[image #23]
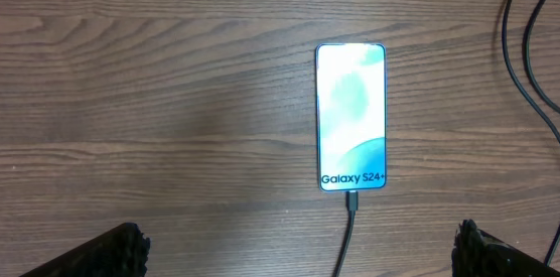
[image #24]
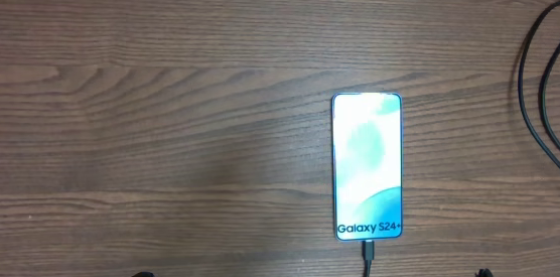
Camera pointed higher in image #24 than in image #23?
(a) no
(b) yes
(b)

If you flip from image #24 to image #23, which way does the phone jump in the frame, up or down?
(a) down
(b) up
(b)

